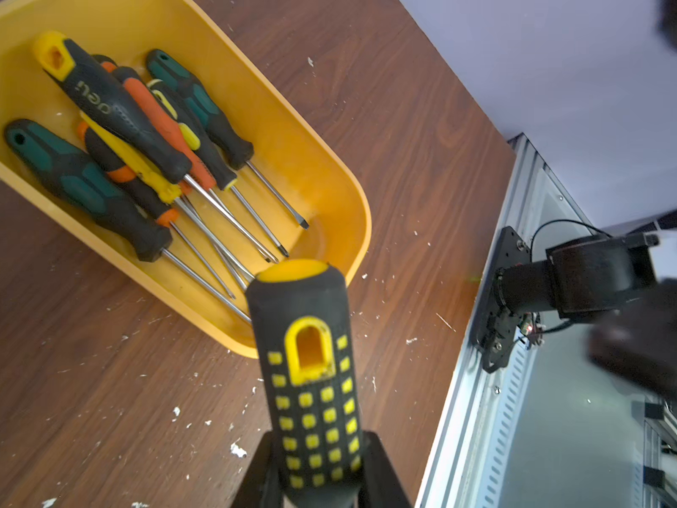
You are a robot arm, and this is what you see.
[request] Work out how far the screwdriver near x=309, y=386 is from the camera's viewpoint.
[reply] 6 cm
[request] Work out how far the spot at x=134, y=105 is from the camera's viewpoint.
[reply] 17 cm
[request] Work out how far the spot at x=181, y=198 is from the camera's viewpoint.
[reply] 22 cm
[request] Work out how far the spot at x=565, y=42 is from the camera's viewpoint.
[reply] 46 cm
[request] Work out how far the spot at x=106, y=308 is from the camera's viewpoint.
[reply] 19 cm
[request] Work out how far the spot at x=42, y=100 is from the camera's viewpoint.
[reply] 18 cm
